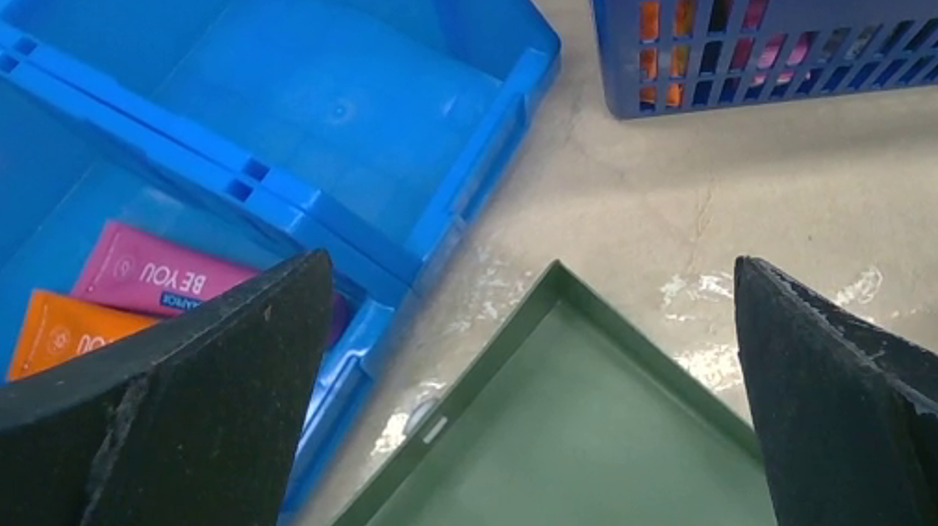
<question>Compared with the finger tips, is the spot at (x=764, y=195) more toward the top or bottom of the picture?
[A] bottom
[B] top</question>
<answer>B</answer>
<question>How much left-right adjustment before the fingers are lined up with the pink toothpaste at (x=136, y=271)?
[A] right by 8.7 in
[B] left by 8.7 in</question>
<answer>B</answer>
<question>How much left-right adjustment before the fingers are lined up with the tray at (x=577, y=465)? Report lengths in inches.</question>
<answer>right by 0.5 in</answer>
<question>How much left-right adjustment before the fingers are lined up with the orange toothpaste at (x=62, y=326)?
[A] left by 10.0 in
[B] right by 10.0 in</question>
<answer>A</answer>
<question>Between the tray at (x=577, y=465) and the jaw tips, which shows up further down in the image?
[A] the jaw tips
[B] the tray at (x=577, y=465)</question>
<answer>B</answer>
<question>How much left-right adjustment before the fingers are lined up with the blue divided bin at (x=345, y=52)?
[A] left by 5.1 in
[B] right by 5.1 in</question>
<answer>A</answer>
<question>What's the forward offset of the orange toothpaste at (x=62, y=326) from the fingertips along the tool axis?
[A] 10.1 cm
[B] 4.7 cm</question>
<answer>A</answer>
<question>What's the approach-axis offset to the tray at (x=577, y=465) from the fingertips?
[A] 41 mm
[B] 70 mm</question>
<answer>A</answer>
